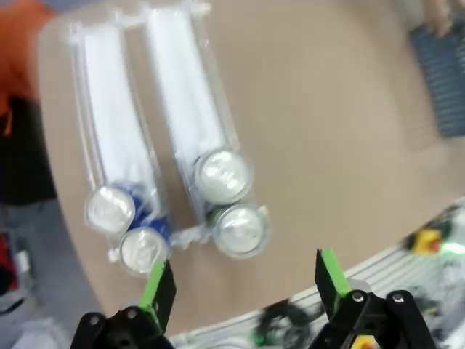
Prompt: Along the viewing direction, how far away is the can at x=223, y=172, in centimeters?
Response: 24.5

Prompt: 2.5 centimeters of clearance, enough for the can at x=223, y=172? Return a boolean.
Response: false

